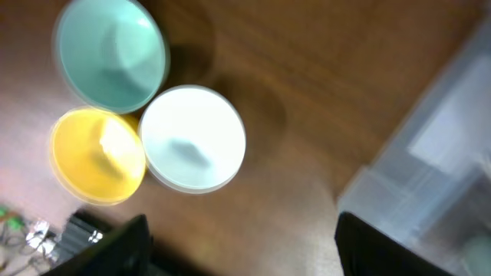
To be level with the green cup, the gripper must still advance 24.7 cm.
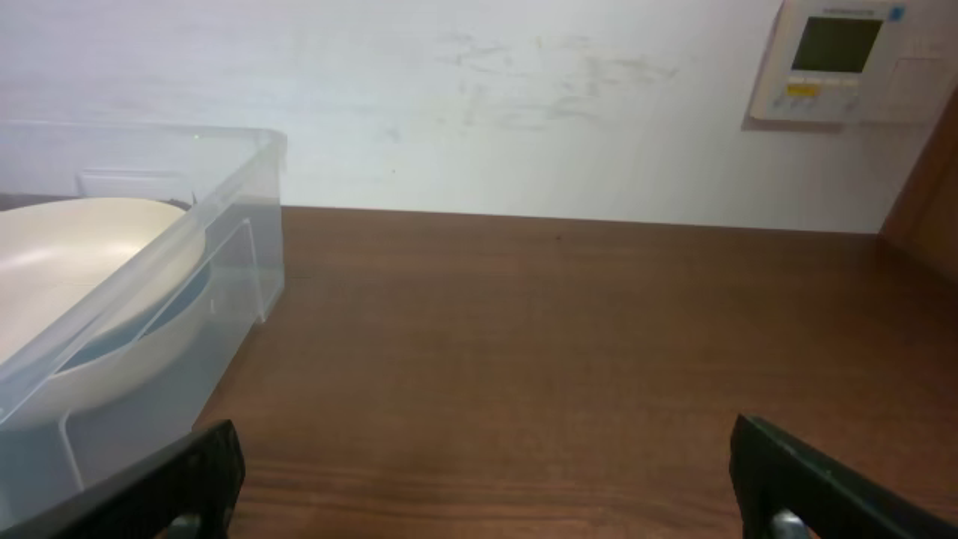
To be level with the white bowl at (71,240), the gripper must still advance 28.2 cm.
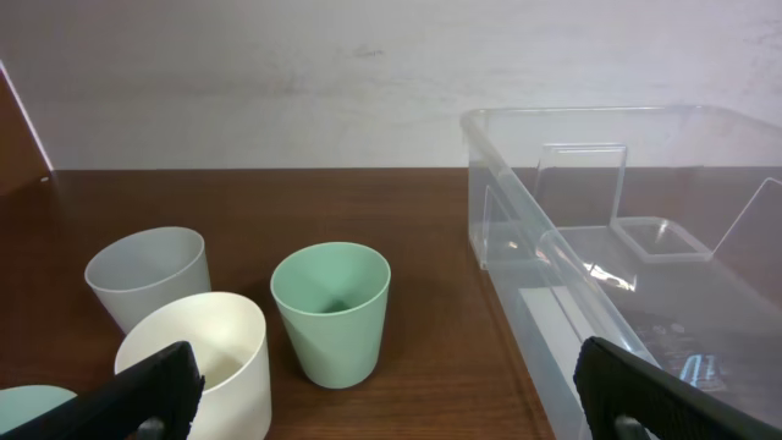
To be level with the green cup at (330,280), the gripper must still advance 18.2 cm.
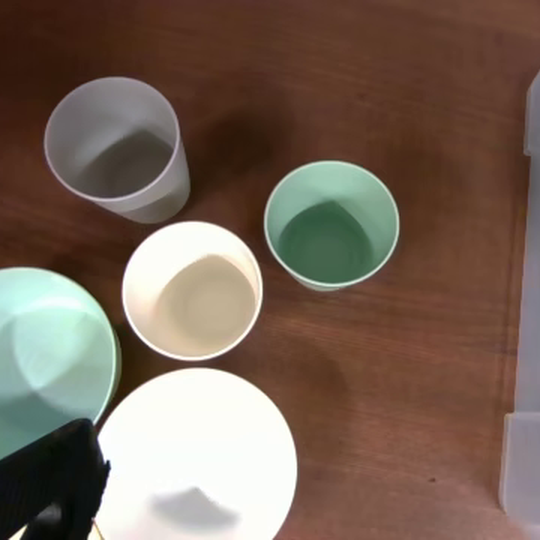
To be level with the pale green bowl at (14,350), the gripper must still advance 20.1 cm.
